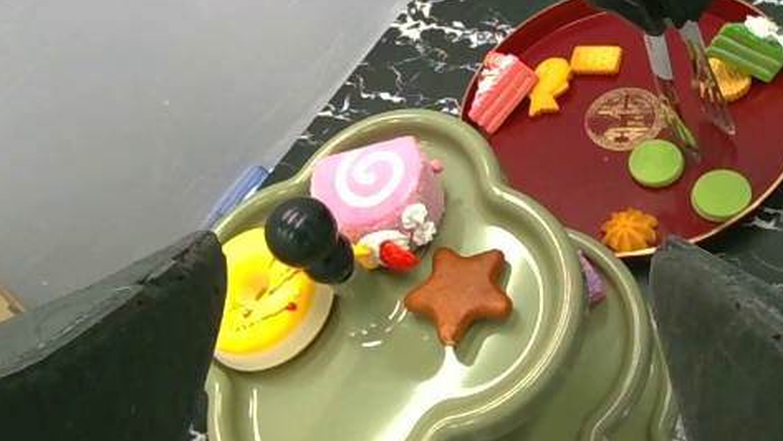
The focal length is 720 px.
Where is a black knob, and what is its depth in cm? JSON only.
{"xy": [307, 242], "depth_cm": 28.1}
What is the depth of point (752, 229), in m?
0.55
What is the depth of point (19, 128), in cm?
59.0
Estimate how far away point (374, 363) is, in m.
0.32
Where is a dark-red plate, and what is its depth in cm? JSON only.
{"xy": [565, 148], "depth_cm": 65.0}
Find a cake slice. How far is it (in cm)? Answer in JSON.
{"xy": [505, 78], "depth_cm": 66.9}
